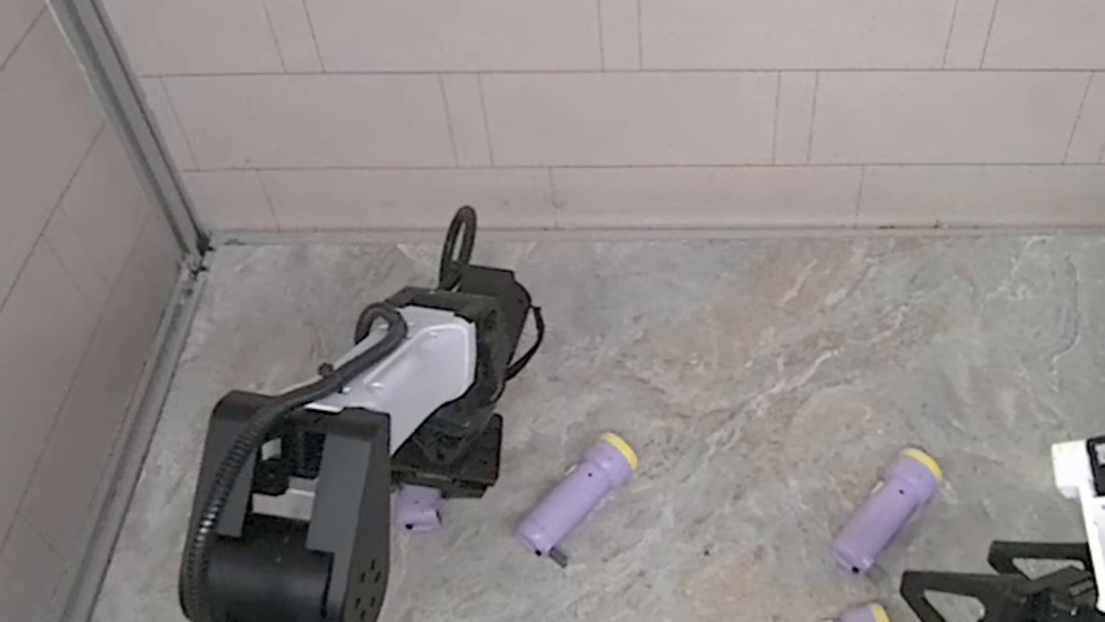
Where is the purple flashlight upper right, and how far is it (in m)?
(916, 478), 0.984 m
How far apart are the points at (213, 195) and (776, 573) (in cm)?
71.1
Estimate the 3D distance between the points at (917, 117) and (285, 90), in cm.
62.0
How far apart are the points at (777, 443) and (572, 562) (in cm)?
21.6
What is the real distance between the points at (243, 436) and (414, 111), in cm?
60.7
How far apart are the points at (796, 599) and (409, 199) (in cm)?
59.0
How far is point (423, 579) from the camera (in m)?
0.954
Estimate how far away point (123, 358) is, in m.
1.108
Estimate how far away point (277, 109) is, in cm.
111.0
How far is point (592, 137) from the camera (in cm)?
114.5
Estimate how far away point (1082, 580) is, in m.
0.587
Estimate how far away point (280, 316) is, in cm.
113.6
